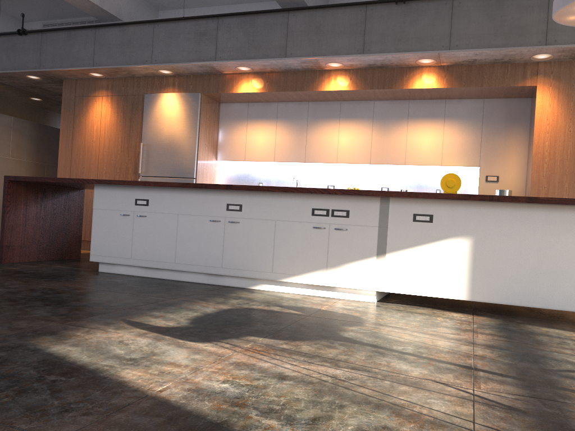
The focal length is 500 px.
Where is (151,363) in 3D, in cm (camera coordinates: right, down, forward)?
(-67, 59, 214)

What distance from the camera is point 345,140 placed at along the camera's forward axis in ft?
23.3

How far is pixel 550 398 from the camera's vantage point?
202 cm

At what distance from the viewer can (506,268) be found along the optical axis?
3.94 metres

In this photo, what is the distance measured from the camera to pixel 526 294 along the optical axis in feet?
12.8

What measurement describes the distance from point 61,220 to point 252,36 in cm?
335

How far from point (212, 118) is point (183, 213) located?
3095mm

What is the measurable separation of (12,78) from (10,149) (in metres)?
1.18

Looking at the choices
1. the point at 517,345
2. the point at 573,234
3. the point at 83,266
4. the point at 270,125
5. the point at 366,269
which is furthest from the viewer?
the point at 270,125

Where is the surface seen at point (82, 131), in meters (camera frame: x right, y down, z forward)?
(-3.58, -1.51, 7.89)

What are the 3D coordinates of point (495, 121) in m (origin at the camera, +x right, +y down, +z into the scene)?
(2.44, -1.37, 6.48)

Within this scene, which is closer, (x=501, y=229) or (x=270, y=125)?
(x=501, y=229)

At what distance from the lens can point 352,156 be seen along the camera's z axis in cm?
707

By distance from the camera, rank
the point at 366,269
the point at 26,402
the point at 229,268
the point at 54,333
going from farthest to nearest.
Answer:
the point at 229,268
the point at 366,269
the point at 54,333
the point at 26,402

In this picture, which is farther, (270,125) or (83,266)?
(270,125)

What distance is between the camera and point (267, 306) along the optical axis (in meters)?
3.78

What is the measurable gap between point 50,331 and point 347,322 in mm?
1772

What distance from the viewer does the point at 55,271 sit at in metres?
5.04

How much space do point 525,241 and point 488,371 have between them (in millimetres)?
1846

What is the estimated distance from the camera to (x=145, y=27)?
22.9 ft

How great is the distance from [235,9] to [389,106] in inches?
115

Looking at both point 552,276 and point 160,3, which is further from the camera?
point 160,3

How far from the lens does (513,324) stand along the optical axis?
369 centimetres
